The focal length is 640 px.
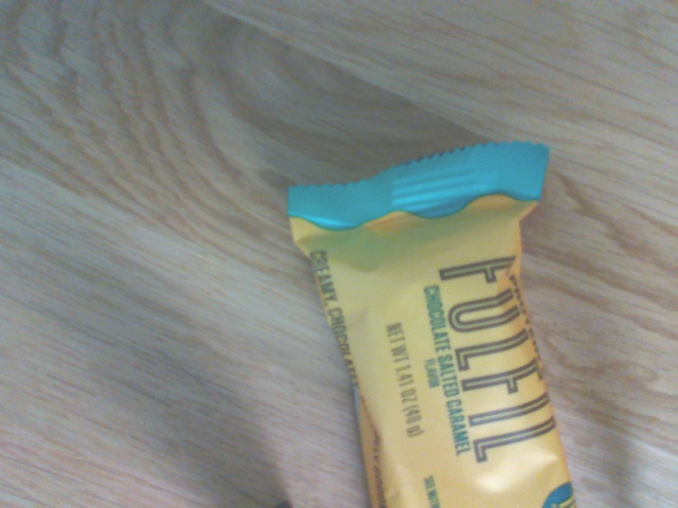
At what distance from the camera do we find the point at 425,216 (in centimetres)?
14.1

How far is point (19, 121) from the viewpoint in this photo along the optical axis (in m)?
0.145

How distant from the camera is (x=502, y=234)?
140 mm

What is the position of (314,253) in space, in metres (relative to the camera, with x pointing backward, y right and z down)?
(-0.138, -0.005, 0.000)

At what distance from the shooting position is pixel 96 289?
0.145 meters

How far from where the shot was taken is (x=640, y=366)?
0.530ft

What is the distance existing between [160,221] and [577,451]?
114mm

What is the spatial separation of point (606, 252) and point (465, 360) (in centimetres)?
5.4

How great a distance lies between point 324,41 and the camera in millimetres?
156

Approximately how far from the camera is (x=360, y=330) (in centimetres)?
13.6

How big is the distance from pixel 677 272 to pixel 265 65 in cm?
11.5

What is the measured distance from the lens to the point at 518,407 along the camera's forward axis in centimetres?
13.7

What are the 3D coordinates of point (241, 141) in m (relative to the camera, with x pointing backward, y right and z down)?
(-0.151, -0.023, -0.027)

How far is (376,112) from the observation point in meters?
0.157

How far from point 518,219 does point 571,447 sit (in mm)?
59

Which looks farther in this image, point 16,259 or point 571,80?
point 571,80

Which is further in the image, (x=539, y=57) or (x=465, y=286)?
(x=539, y=57)

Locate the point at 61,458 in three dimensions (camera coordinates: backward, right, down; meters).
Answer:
(-0.143, -0.061, 0.045)

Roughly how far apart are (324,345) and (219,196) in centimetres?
4.3

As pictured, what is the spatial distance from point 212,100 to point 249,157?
1.6cm
